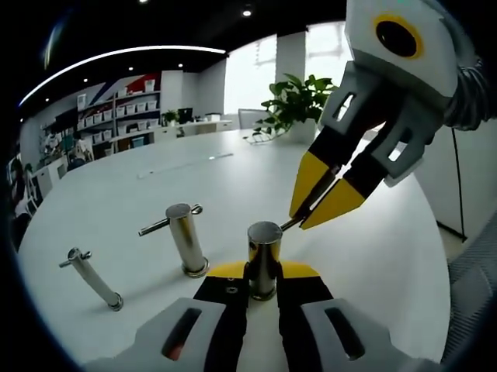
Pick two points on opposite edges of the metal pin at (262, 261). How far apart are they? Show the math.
Real span ≈ 1.8 cm
Edge pixels: (248, 261), (279, 261)
Apparent span = 279 - 248 = 31 px
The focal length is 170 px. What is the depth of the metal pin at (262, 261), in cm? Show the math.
Depth = focal length · real span / apparent span = 170 · 1.8 / 31 = 9.9 cm
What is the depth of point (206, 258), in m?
0.139
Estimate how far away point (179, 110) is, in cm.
294.9
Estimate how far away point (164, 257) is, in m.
0.135
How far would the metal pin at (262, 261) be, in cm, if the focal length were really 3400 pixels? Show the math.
Depth = focal length · real span / apparent span = 3400 · 1.8 / 31 = 197.4 cm
